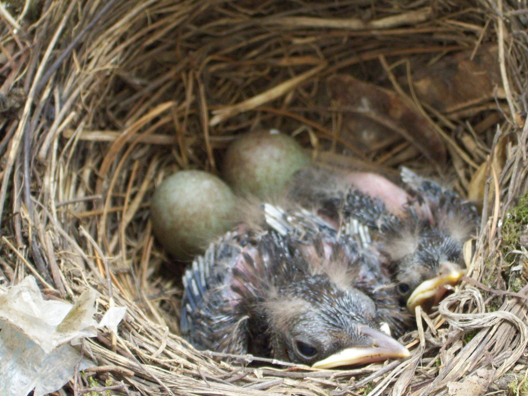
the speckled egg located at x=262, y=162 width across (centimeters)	1.9
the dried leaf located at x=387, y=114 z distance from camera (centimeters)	21.8
